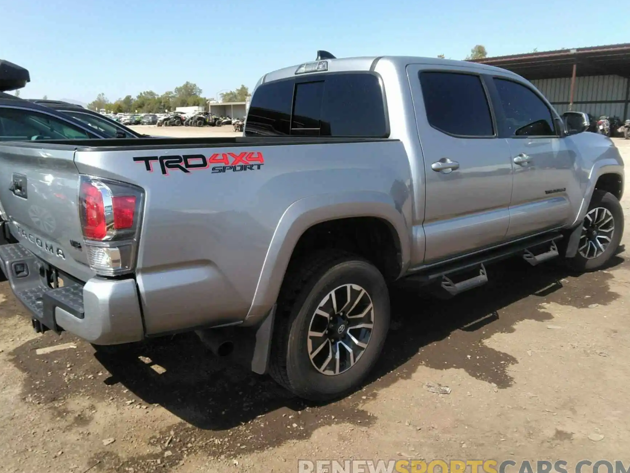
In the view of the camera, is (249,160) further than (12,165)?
No

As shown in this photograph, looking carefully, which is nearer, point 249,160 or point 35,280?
point 249,160

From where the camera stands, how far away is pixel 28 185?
2761 mm

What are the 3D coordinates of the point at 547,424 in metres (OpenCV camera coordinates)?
(1.33, 1.08, 2.95)

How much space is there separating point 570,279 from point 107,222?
4984mm

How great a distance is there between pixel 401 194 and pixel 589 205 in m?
3.15

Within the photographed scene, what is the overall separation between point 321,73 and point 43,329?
2604 mm

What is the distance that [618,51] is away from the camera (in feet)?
80.6

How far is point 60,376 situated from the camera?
11.1 feet

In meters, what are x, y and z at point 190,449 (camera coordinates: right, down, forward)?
(-0.65, 1.12, 2.67)

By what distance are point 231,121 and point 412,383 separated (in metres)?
59.1

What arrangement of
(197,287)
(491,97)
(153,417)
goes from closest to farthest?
(197,287) < (153,417) < (491,97)

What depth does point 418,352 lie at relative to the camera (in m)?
3.83

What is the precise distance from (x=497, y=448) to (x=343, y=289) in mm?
1187

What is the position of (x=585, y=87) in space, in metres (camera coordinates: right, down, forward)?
(17.68, -9.73, 33.74)

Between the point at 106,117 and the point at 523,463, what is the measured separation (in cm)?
843

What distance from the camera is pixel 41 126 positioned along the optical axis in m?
5.36

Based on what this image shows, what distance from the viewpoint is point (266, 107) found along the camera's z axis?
178 inches

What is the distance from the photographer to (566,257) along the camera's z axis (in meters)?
5.31

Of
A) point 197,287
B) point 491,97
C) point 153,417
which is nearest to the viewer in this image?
point 197,287

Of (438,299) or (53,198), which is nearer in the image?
(53,198)

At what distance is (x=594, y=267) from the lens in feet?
18.4

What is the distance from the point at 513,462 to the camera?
104 inches
